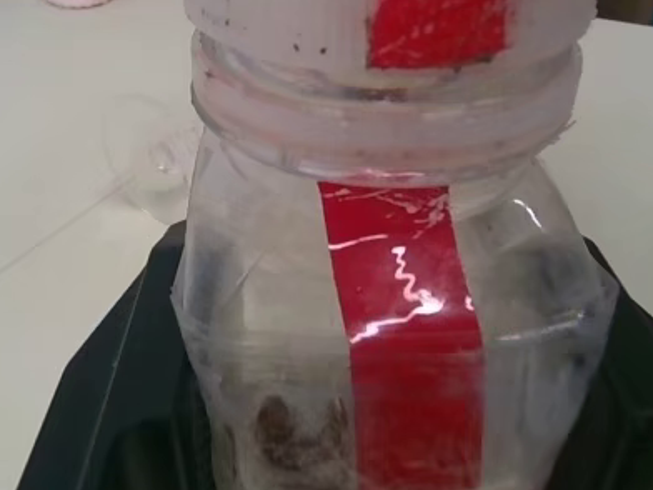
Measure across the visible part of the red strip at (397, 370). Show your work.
Real size ≈ 1.1 cm
Endpoints: (352, 376), (481, 361)
Size in pixels = √((481 − 352)² + (376 − 361)²) = 130 px
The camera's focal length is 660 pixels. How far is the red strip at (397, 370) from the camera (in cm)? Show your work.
Depth = focal length × real size / size in pixels = 660 × 1.1 / 130 = 5.6 cm
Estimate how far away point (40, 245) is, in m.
0.314
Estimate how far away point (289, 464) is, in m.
0.062
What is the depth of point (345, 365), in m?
0.057
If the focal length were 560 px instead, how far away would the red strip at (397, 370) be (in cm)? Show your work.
Depth = focal length × real size / size in pixels = 560 × 1.1 / 130 = 4.7 cm
